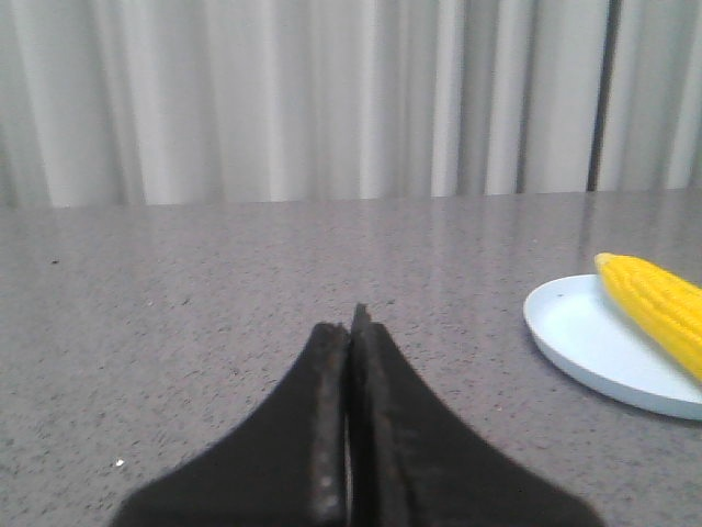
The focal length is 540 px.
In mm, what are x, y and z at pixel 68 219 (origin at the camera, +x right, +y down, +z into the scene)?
(-371, -26, 710)

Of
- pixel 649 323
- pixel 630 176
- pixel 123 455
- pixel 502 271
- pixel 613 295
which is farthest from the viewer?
pixel 630 176

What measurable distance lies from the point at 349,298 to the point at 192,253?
20.6 cm

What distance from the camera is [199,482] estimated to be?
61 millimetres

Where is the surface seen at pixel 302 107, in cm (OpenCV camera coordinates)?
(-7.0, -18.6, 75.7)

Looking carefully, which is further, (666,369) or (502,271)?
(502,271)

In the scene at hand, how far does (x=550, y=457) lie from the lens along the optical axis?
0.300 metres

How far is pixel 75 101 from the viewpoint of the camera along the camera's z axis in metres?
0.721

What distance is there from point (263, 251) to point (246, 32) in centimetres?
31.4

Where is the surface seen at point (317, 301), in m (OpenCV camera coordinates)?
(-0.031, 0.055, 0.478)

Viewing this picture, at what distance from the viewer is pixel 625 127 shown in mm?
815

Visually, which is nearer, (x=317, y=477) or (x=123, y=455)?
(x=317, y=477)

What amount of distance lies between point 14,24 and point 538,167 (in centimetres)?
74.3

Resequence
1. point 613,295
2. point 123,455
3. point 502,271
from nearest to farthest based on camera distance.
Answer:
1. point 123,455
2. point 613,295
3. point 502,271

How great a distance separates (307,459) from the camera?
0.067 m

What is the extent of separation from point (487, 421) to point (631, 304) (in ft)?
0.537

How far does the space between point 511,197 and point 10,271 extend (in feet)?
2.085

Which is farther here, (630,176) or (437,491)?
(630,176)

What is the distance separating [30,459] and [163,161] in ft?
1.658

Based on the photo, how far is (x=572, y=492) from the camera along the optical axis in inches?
10.89

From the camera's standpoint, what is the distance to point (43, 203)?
2.483ft

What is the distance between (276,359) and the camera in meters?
0.392

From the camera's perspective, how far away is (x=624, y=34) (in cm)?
76.4
